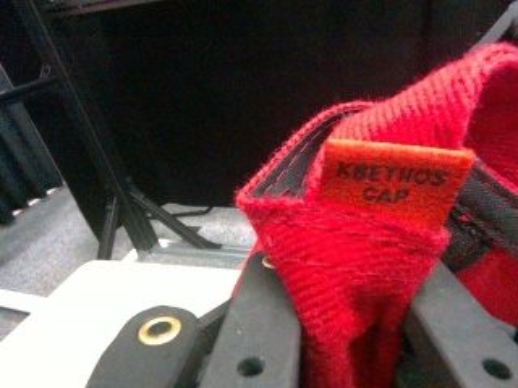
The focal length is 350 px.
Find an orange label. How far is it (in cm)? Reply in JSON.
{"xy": [399, 181], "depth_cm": 6.3}
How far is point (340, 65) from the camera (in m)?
1.09
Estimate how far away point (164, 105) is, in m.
1.31
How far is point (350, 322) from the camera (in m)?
0.07
